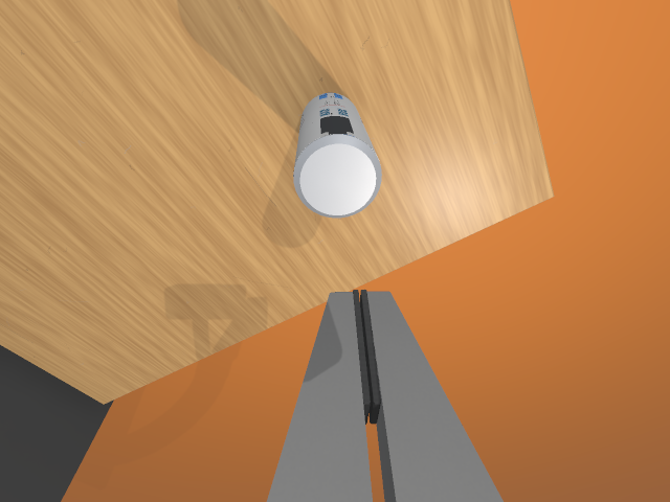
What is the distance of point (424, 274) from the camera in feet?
4.564

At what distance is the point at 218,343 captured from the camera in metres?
0.471

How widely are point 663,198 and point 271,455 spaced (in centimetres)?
231.3

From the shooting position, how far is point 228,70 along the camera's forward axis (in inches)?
11.35

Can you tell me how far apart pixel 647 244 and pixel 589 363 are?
72.9 cm

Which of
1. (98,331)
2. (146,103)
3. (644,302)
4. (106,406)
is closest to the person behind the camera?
(146,103)

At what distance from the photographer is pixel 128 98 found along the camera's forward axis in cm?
29.7

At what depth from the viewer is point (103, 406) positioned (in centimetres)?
53.4

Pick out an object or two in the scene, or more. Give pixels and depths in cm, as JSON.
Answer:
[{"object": "can", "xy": [335, 159], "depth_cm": 19.7}]

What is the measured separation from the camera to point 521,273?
1411 millimetres

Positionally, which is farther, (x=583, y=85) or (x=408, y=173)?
(x=583, y=85)

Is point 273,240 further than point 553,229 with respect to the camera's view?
No

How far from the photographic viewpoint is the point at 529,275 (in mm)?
1419

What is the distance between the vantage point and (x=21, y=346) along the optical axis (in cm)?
45.8

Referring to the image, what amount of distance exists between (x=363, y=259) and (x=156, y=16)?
0.290m

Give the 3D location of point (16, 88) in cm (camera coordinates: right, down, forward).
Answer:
(-26.5, -13.5, 28.9)

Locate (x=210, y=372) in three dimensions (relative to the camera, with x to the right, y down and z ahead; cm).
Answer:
(-59.7, 58.7, 167.3)

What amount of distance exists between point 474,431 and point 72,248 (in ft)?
7.613
